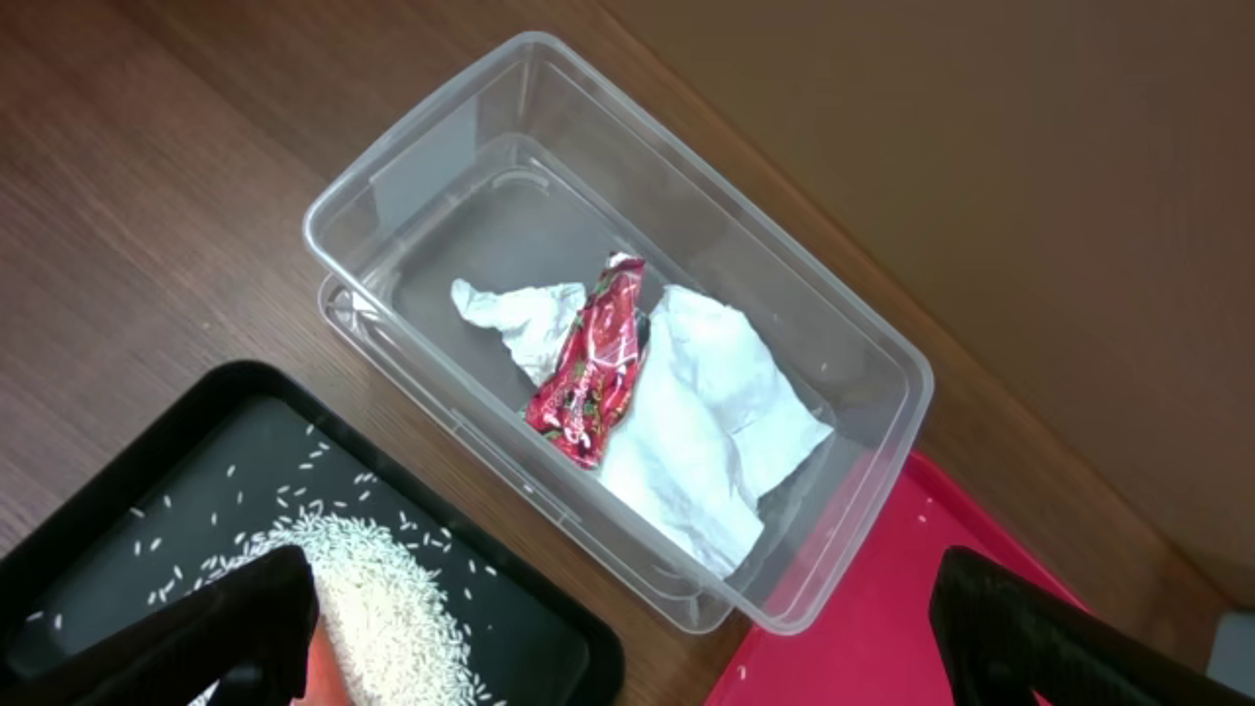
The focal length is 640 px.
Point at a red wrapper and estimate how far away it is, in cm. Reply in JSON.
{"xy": [601, 363], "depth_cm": 38.1}
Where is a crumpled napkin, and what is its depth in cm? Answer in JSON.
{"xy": [718, 420], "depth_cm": 41.1}
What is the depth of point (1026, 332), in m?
0.482
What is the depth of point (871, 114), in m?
0.439
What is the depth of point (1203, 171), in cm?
33.9
